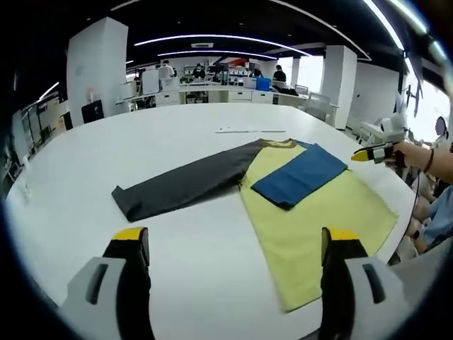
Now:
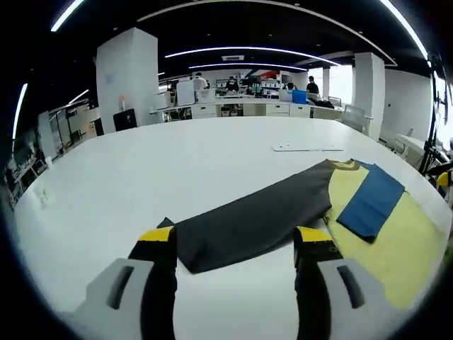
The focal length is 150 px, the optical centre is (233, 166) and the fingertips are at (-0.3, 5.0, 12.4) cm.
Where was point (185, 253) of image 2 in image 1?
[125, 207]
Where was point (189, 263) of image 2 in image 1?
[126, 213]
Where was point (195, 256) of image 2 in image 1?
[130, 209]
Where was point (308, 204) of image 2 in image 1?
[224, 173]
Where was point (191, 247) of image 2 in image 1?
[130, 204]
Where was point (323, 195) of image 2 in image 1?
[242, 167]
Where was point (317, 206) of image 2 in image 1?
[231, 174]
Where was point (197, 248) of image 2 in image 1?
[133, 204]
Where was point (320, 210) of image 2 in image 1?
[234, 177]
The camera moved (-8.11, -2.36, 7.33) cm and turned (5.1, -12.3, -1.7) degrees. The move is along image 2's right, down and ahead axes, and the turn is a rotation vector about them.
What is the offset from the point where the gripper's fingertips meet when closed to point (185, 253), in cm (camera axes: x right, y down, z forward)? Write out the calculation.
Same point in image 1: (125, 207)
Lens distortion: too large to triangulate
Estimated depth ≈ 16.3 cm
Right of the camera ≈ -6.2 cm
Down from the camera ≈ 11.2 cm
From the fingertips = (right, down, depth) - fingertips = (-6.2, 11.2, 16.3) - (-0.3, 5.0, 12.4) = (-5.9, 6.2, 3.9) cm
Would the fingertips close on that exact spot? no
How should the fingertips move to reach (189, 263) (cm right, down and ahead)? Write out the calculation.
Same point in image 1: (126, 213)
Lens distortion: too large to triangulate
Estimated depth ≈ 15.0 cm
Right of the camera ≈ -5.4 cm
Down from the camera ≈ 11.9 cm
From the fingertips = (right, down, depth) - fingertips = (-5.4, 11.9, 15.0) - (-0.3, 5.0, 12.4) = (-5.1, 6.9, 2.6) cm
Would the fingertips close on that exact spot? no
